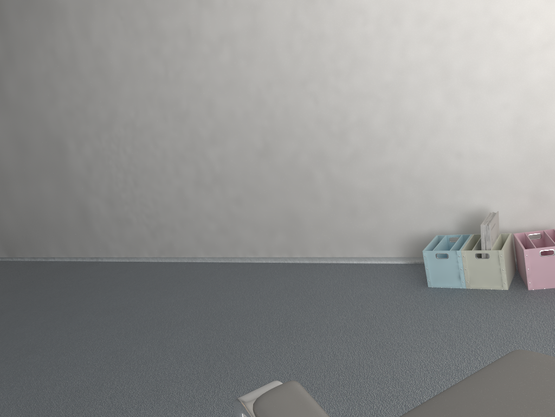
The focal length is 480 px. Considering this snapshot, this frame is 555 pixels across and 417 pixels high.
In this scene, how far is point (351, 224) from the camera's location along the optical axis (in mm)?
2967

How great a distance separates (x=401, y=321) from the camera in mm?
2130

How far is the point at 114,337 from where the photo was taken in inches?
104

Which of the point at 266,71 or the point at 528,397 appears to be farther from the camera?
the point at 266,71

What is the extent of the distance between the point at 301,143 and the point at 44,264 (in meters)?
3.38

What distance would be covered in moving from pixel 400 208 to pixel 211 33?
1.66m

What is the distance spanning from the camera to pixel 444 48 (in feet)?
7.84

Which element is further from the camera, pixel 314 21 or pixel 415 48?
pixel 314 21

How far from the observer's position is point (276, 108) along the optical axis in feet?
9.96

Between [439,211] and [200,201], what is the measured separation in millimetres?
1787

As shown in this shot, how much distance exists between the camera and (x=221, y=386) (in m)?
1.92

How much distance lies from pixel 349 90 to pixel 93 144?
247cm

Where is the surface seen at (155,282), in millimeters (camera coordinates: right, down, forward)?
(-896, 538, 3524)

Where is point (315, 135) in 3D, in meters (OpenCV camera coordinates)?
(0.23, -0.45, 2.93)

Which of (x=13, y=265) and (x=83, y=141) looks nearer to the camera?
(x=83, y=141)

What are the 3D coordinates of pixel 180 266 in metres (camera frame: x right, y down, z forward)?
(-0.77, 0.46, 3.80)

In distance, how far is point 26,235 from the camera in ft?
17.4

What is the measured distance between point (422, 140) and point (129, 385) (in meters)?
1.88

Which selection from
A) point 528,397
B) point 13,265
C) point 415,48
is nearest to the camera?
point 528,397

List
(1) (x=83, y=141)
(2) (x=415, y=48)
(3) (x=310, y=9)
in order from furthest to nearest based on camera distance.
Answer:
(1) (x=83, y=141) > (3) (x=310, y=9) > (2) (x=415, y=48)

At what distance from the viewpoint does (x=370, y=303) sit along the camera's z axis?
238 centimetres

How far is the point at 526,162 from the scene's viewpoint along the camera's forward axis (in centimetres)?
233

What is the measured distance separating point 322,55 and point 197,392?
1.91 m
